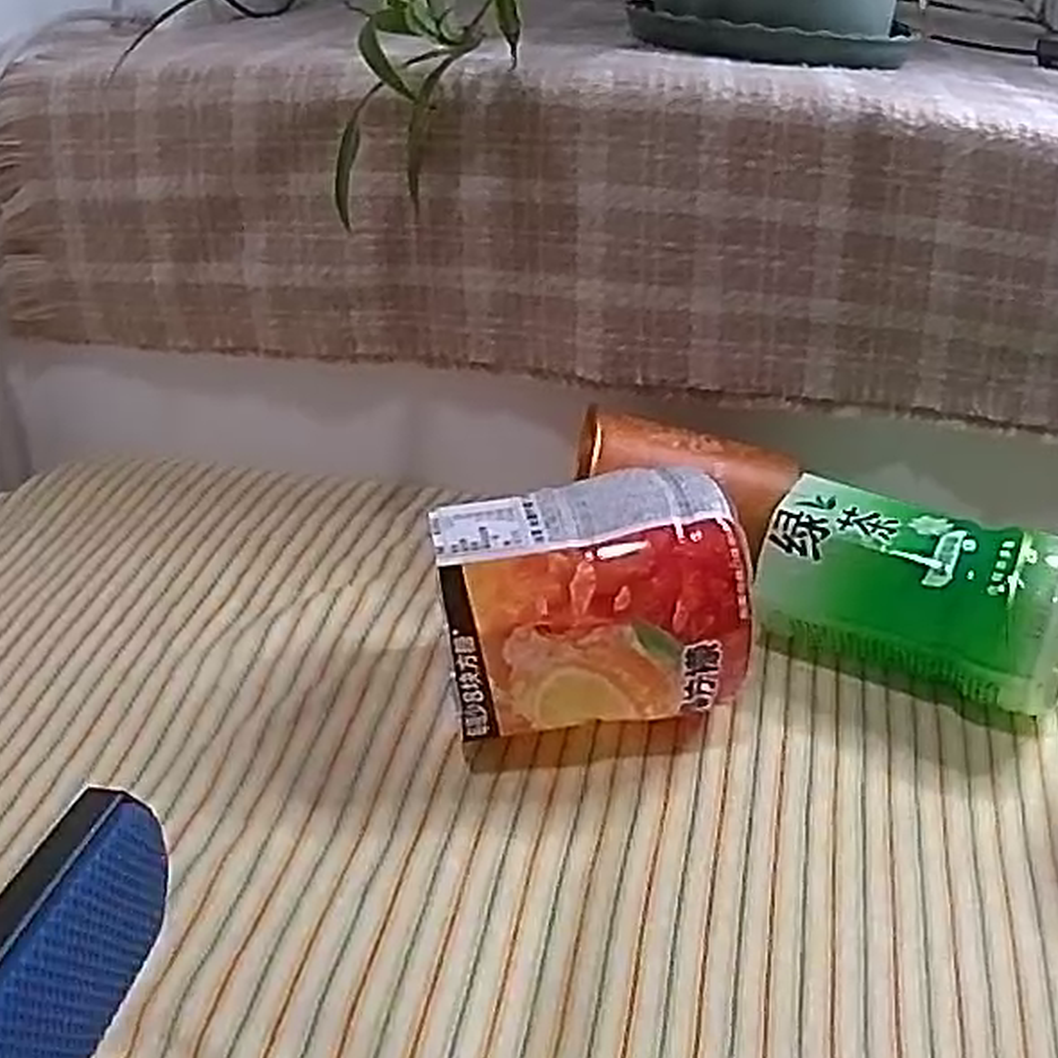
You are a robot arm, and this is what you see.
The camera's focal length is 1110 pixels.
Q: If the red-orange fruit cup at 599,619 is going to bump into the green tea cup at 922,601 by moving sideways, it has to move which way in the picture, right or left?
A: right
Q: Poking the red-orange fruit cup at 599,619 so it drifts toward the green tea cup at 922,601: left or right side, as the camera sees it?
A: left
